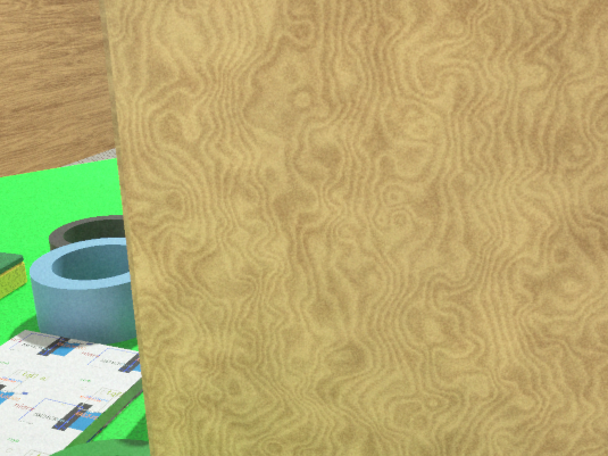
camera-to-point x=473, y=453 distance	24 cm
distance from point x=548, y=324 to point x=551, y=409	3 cm
point x=515, y=86 to point x=186, y=237 straight line	11 cm
sensor-to-point x=354, y=365 distance	24 cm
point x=354, y=365–point x=277, y=107 distance	9 cm
more distant: point x=551, y=409 or point x=515, y=86	point x=551, y=409
viewer distance to point x=186, y=237	23 cm
point x=548, y=324 distance to camera	22 cm
